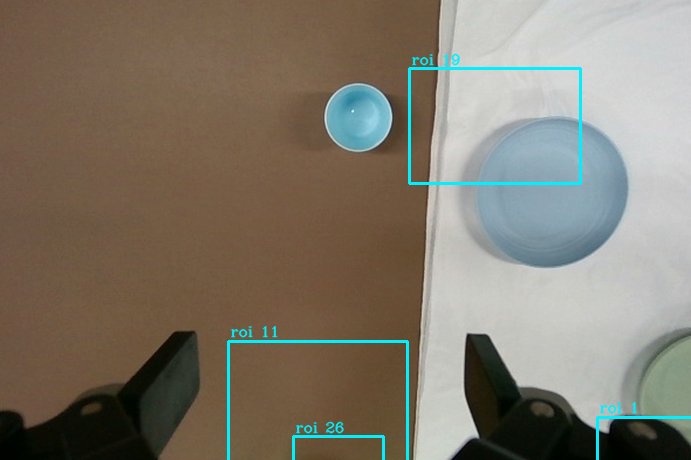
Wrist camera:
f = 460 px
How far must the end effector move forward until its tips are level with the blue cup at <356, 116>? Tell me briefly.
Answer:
Approximately 43.2 centimetres.
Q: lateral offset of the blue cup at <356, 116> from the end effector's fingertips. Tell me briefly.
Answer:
I'd say 0.6 centimetres right.
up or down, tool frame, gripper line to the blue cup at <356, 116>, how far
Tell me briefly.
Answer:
Jog 11.8 centimetres up.
